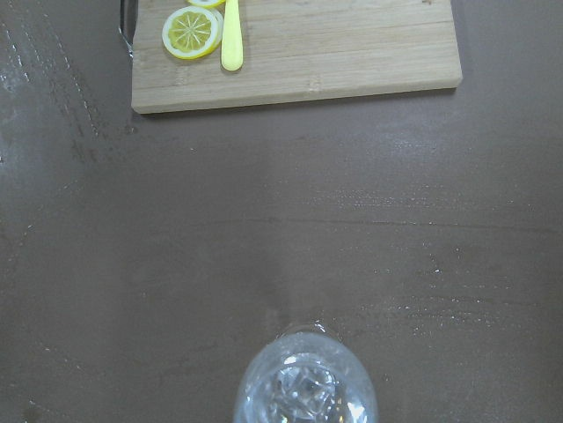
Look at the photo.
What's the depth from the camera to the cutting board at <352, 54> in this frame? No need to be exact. 41 centimetres
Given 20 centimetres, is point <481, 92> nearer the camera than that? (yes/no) No
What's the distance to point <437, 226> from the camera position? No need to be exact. 38 centimetres
